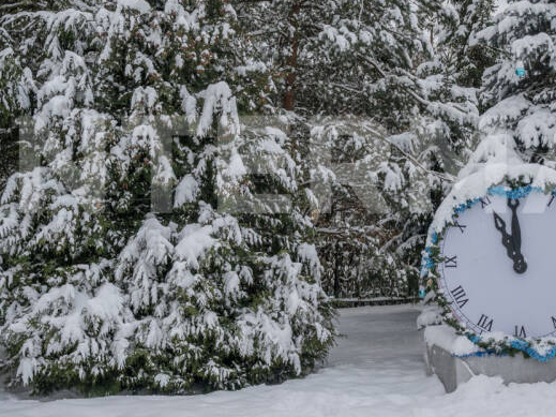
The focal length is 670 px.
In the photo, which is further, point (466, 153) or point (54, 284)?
point (466, 153)

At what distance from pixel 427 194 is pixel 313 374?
434cm

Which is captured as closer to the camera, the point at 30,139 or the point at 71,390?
the point at 71,390

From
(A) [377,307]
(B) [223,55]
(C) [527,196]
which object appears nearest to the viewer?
(C) [527,196]

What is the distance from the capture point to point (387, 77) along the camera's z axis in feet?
37.7

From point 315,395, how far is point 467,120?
6587mm

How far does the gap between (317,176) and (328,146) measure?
115cm

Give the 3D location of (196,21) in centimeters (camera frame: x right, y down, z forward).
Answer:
(-86, -202, 740)

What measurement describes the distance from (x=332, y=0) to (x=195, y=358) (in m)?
6.80

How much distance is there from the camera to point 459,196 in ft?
21.1

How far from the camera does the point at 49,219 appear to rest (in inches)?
291

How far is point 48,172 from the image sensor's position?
7.35 meters

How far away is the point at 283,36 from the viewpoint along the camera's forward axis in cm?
1152

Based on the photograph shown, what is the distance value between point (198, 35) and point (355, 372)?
4.10 metres

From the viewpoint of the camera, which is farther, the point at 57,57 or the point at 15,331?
the point at 57,57

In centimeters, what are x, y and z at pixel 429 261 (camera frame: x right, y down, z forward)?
(149, 52, 648)

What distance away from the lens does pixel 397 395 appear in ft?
20.9

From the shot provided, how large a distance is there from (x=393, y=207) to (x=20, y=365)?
21.2 feet

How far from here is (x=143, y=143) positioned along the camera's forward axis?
7.00 metres

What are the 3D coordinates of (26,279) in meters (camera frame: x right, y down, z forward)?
(-2.40, 0.67, 7.16)

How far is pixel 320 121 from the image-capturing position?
1142 centimetres

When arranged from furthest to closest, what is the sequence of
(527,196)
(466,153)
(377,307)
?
(377,307) → (466,153) → (527,196)

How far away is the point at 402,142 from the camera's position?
11013 millimetres
